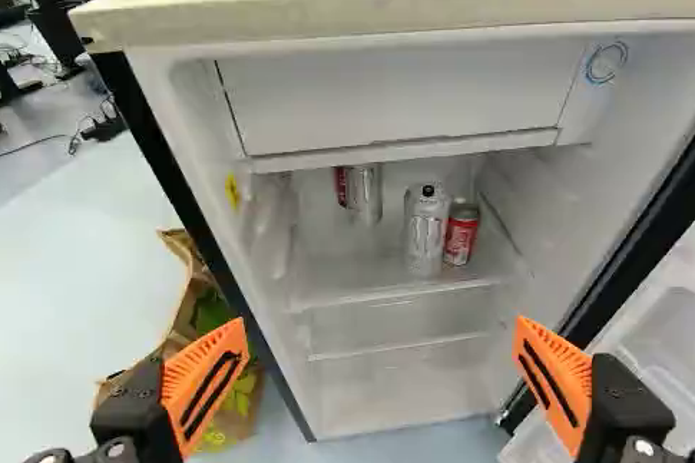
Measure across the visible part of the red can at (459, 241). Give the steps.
Physical span ≈ 10.9 cm
Endpoints: (456, 266), (466, 201)
Apparent span = √((466 - 456)² + (266 - 201)²) = 66 px
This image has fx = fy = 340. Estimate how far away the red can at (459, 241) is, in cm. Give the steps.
Depth = focal length × physical span / apparent span = 340 × 10.9 / 66 = 56.2 cm
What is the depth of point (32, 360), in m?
0.884
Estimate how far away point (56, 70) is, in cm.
252.7
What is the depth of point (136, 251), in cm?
115.8
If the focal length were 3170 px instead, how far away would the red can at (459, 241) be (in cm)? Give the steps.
Depth = focal length × physical span / apparent span = 3170 × 10.9 / 66 = 523.5 cm
